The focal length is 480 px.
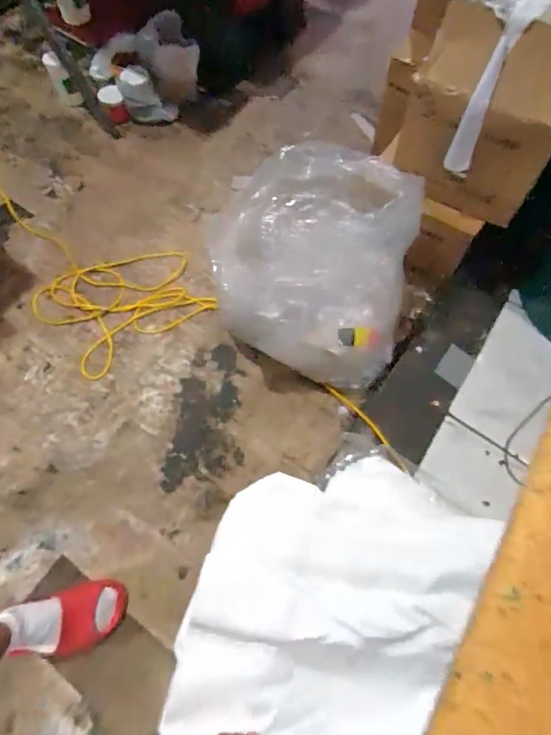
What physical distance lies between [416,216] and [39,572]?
1.167 metres

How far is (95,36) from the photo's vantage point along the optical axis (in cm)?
164.2

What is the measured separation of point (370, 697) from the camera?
1.997ft

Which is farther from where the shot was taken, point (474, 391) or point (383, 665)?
point (474, 391)

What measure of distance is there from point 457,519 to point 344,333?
0.606 meters

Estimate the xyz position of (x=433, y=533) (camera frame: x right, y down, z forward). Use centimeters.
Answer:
(21.2, 21.3, 66.7)

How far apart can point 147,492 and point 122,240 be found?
789mm

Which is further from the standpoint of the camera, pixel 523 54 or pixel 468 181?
pixel 468 181

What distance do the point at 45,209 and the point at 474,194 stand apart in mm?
1347

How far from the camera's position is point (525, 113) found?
0.874 metres

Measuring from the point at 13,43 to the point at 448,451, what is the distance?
2156 mm

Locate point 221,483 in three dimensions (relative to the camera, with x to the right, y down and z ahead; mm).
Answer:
(-130, 274, 1251)

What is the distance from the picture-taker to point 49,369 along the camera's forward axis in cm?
136.3

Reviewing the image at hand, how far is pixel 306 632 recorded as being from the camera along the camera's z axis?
2.062 feet

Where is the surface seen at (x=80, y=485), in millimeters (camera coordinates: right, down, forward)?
(-473, 273, 1258)

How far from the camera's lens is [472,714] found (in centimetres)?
29.9

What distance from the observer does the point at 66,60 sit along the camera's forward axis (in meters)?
1.678

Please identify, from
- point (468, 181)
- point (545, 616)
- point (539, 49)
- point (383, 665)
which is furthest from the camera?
point (468, 181)

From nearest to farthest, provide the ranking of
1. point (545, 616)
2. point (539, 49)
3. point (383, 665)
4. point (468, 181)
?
point (545, 616)
point (383, 665)
point (539, 49)
point (468, 181)

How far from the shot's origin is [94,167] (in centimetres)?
164.0

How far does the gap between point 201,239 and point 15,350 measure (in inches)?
24.14

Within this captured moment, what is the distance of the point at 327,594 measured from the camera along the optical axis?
651 millimetres
